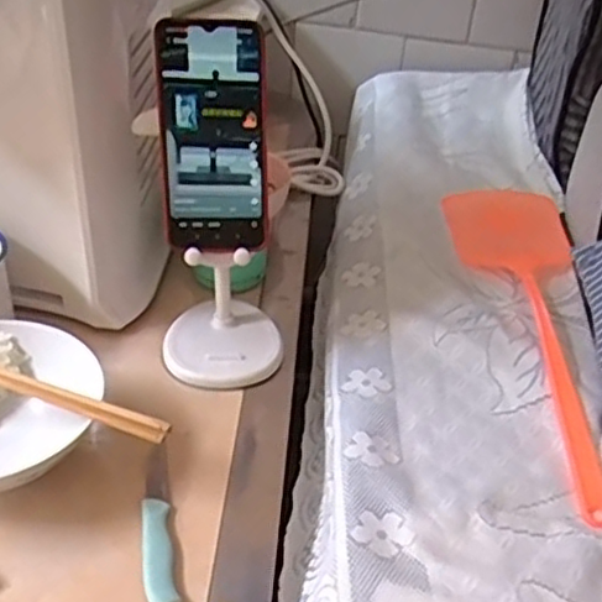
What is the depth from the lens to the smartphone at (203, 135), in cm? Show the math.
Edges: (208, 18), (214, 252)
True size across the view ≈ 16.9 cm
Size in pixels = √((214 − 208)² + (252 − 18)²) = 234 px
Focal length ≈ 760 px
Distance = focal length × true size / size in pixels = 760 × 16.9 / 234 = 54.9 cm
